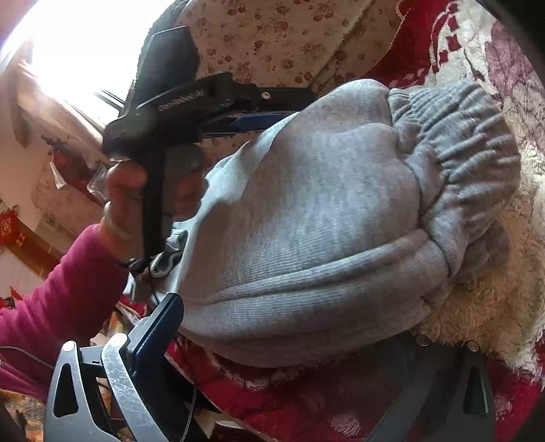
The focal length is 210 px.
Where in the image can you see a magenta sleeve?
(61,292)

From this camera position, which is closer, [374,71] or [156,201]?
[156,201]

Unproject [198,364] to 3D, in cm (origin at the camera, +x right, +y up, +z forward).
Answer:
(-7.5, -13.9, 17.9)

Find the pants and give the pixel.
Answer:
(324, 221)

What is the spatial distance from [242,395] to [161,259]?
0.734 feet

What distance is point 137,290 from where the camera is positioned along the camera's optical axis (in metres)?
0.272

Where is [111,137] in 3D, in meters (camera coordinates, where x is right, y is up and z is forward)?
(-0.119, 0.072, 0.111)

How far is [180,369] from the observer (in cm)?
20.1

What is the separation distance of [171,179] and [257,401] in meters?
0.195

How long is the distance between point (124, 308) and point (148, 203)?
70.2cm

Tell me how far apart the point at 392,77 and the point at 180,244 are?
439 mm

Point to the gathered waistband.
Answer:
(459, 146)

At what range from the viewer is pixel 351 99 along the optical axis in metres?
0.081

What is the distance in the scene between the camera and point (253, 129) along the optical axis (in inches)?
8.45

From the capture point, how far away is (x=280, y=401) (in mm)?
107

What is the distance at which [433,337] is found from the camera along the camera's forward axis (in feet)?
0.197

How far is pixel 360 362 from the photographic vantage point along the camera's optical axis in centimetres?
9.0

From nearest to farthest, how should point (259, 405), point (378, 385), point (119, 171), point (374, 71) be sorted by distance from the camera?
point (378, 385), point (259, 405), point (119, 171), point (374, 71)

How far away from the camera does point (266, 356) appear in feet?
0.333

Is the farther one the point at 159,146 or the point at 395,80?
the point at 395,80
